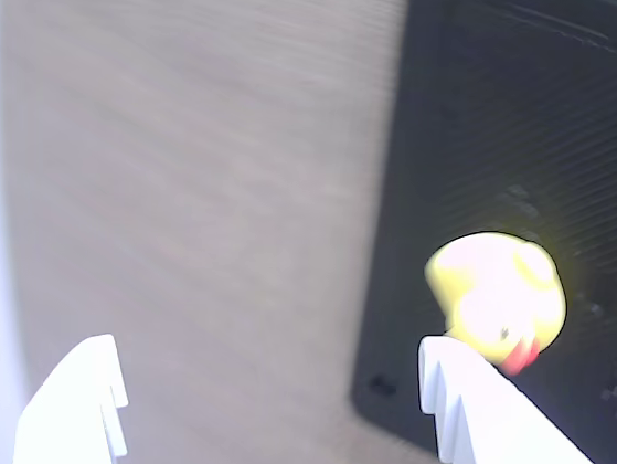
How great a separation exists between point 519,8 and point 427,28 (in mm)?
28

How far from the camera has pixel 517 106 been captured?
15.8 centimetres

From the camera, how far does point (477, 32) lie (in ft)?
0.513

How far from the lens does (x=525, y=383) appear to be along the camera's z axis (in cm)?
18.9

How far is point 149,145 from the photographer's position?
0.796 ft

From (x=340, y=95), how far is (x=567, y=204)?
78 mm

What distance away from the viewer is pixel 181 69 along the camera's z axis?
8.63 inches

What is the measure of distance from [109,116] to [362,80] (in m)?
0.126

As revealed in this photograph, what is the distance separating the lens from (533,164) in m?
0.162

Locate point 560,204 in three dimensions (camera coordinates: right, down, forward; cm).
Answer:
(7.1, -0.8, 16.2)

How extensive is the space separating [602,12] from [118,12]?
0.186 meters

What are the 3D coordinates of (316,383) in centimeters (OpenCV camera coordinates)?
(0.2, 6.2, 24.3)

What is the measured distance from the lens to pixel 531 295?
0.164m

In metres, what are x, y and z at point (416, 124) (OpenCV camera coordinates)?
(0.032, -0.032, 0.177)

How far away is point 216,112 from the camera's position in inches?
8.55

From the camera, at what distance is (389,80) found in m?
0.177

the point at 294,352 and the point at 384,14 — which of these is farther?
the point at 294,352

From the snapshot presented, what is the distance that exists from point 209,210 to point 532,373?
0.446ft

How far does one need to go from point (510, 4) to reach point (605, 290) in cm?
8.8

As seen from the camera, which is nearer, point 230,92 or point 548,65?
point 548,65

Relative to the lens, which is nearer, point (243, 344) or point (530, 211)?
point (530, 211)
